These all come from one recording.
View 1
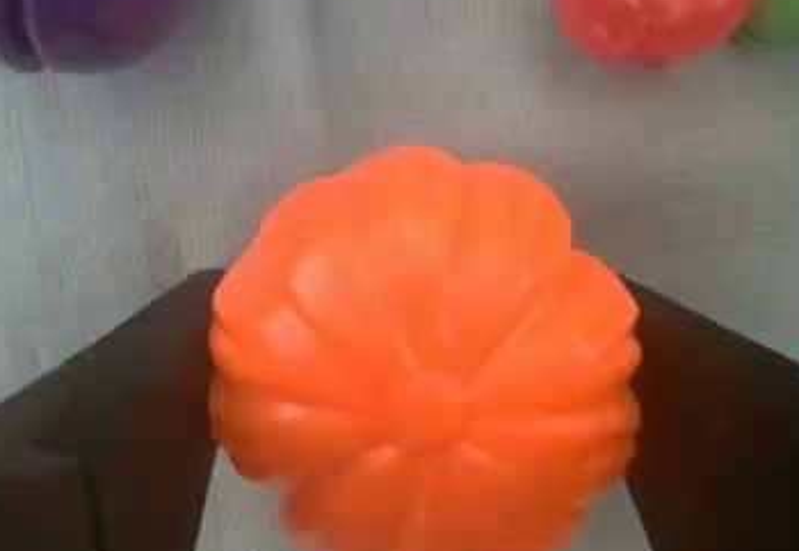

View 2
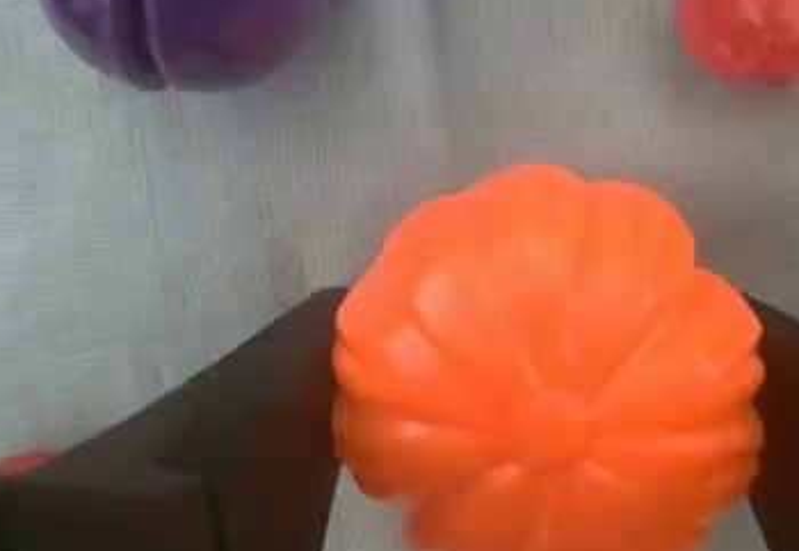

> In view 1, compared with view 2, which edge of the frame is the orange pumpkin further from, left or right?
Right
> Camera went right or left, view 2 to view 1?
Right
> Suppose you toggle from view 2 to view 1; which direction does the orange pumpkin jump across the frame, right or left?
Left
